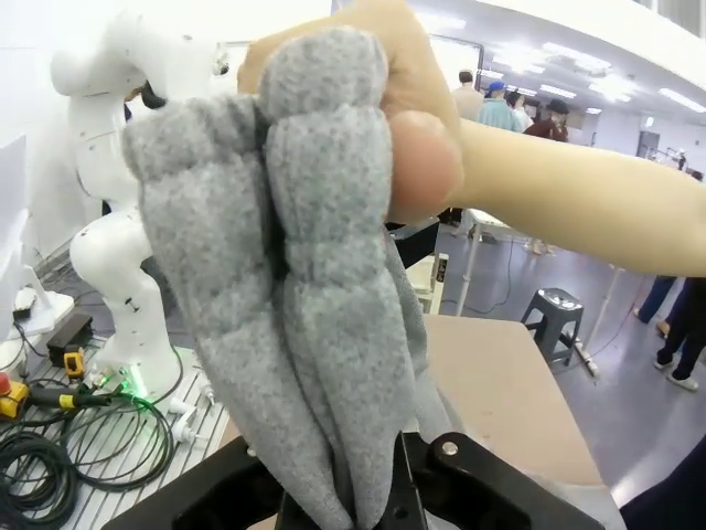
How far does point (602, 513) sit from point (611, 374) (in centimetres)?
214.4

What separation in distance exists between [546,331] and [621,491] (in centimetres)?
100.8

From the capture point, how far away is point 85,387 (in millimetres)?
635

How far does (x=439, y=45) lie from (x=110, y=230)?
4.451 meters

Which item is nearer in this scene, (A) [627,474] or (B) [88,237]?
(B) [88,237]

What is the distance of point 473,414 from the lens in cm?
62.5

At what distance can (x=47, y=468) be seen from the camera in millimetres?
504

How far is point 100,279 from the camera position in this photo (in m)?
0.576

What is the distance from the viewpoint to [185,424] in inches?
26.72

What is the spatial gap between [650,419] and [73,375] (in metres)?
2.611

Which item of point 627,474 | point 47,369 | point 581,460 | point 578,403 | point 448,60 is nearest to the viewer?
point 581,460

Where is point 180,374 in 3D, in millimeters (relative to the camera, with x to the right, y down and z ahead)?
(-377, 216, 799)

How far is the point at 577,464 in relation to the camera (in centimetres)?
51.9

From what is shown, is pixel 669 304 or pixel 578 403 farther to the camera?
pixel 669 304

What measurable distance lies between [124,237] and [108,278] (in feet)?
0.243

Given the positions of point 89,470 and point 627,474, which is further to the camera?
point 627,474

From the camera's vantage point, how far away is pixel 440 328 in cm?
86.5

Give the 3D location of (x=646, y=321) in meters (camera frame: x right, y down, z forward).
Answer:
(2.468, 0.388, 2.709)

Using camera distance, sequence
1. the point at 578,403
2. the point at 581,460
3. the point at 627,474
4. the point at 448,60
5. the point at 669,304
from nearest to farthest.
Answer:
the point at 581,460, the point at 627,474, the point at 578,403, the point at 669,304, the point at 448,60

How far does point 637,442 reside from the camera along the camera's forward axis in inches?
62.49

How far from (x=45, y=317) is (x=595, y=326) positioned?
8.895 feet

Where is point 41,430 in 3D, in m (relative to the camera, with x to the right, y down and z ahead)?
(-0.618, 0.306, 0.574)

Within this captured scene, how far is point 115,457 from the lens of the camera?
23.08 inches
